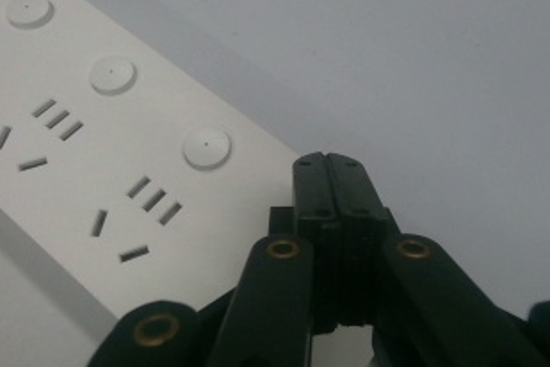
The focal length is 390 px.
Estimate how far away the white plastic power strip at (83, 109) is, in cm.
12.1
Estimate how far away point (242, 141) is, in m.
0.120
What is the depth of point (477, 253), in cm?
14.5
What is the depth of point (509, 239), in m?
0.149
